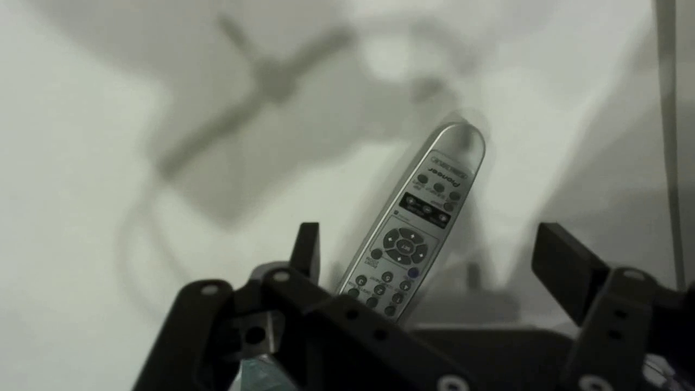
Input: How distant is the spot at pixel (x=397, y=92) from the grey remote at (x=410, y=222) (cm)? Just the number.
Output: 8.5
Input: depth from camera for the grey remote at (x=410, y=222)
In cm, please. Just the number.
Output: 25.2
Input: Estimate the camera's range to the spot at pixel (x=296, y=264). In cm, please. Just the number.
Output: 12.6
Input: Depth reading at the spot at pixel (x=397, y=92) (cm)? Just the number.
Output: 25.9
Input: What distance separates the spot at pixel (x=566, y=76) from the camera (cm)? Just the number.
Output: 26.6
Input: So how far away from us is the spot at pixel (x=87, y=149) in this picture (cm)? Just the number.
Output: 25.0
